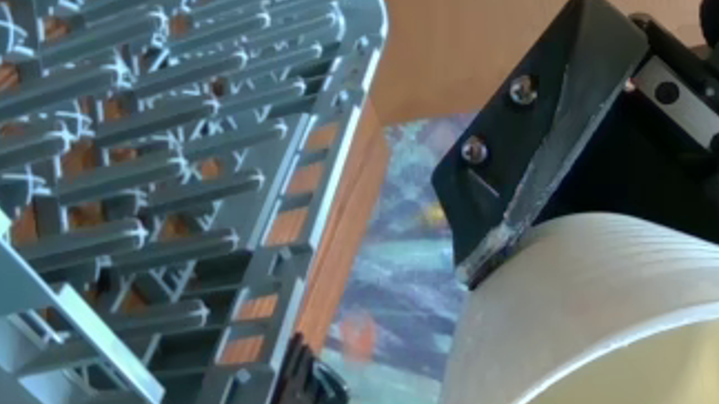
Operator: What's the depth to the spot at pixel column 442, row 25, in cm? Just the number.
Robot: 83.6
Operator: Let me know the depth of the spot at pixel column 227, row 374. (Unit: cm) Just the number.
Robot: 37.7
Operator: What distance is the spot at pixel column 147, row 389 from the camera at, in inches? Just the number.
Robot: 11.5
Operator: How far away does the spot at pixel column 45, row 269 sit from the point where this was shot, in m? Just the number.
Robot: 0.345
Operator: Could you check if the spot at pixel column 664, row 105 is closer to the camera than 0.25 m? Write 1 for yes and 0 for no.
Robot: 1
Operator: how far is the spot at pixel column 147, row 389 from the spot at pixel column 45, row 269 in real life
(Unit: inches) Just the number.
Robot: 3.6
